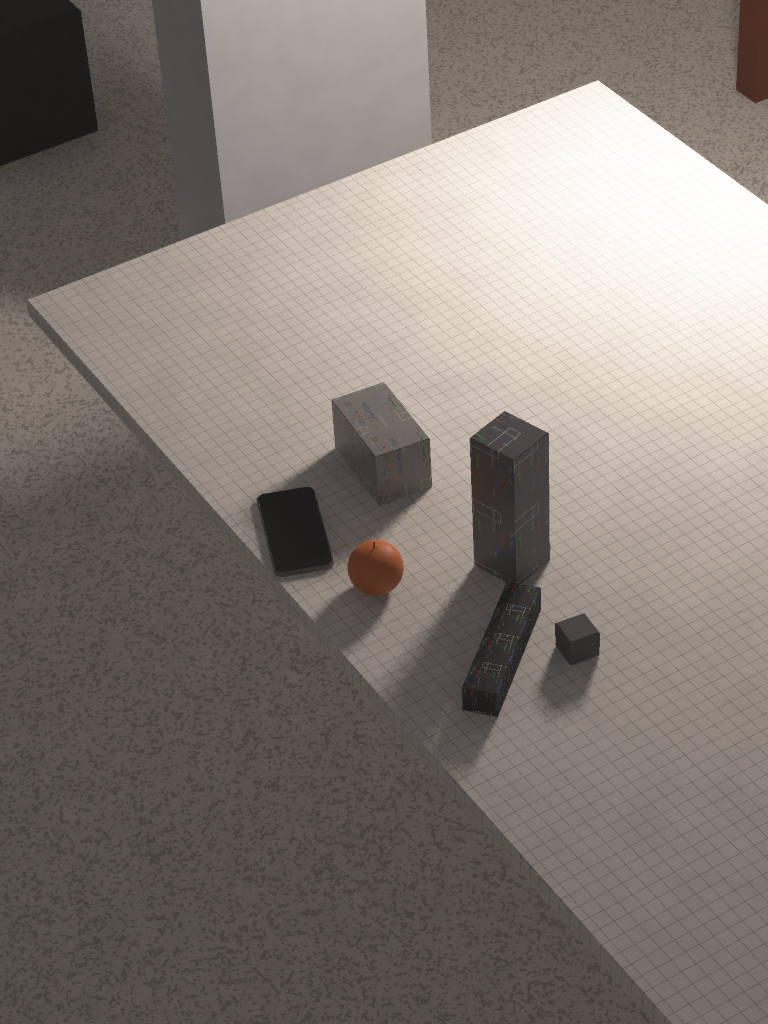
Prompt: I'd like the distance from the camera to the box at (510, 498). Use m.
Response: 2.94

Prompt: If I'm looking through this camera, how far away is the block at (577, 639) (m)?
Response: 2.90

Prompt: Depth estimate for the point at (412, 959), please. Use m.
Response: 3.40

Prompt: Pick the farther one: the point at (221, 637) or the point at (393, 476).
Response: point at (221, 637)

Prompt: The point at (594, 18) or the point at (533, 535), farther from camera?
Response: point at (594, 18)

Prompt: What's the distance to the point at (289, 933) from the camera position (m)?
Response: 3.45

